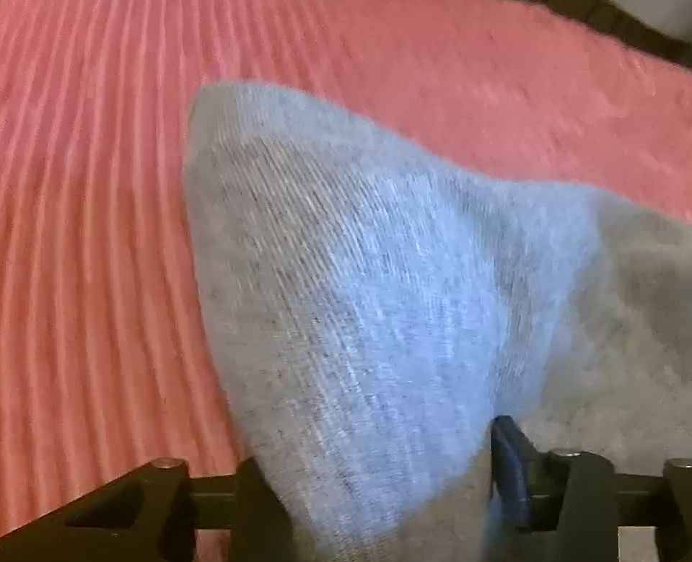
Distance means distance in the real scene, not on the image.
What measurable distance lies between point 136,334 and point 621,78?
462 mm

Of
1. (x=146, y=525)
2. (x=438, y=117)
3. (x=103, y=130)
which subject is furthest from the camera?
(x=438, y=117)

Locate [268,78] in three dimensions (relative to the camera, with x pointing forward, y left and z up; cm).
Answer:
(31.3, 5.0, 12.3)

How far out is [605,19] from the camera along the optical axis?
1276 millimetres

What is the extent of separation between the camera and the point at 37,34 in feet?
1.02

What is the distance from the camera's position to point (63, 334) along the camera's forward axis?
7.79 inches

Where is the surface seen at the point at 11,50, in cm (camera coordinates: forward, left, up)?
(29.9, 24.0, 15.9)

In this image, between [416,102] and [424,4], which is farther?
[424,4]

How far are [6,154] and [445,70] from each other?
29.2 centimetres

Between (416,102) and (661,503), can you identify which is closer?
(661,503)

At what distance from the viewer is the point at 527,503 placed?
0.09 meters

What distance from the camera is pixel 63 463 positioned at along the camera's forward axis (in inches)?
6.60

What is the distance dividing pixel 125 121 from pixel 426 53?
221 millimetres

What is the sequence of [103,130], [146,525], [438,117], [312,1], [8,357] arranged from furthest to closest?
[312,1] → [438,117] → [103,130] → [8,357] → [146,525]

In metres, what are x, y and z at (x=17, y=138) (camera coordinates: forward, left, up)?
(0.257, 0.188, 0.080)

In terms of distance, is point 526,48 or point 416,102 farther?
point 526,48

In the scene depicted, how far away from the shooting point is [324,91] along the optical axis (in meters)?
0.32

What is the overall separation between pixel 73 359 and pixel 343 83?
22.8 centimetres

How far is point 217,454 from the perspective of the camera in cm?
18.2

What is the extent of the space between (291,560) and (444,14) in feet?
1.49

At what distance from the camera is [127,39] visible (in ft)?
1.03

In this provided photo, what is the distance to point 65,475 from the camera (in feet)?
0.54

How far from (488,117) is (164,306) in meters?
0.24
